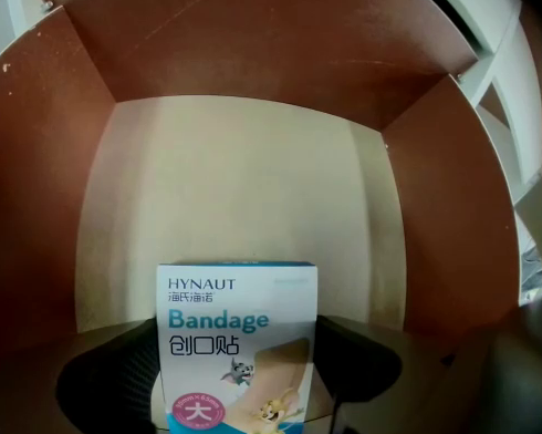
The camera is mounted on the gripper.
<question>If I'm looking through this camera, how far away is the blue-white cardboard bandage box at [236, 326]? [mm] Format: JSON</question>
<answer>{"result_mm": 83}</answer>
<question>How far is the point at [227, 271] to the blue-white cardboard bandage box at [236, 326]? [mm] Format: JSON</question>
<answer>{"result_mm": 33}</answer>
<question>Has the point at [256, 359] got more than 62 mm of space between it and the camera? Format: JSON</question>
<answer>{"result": true}</answer>
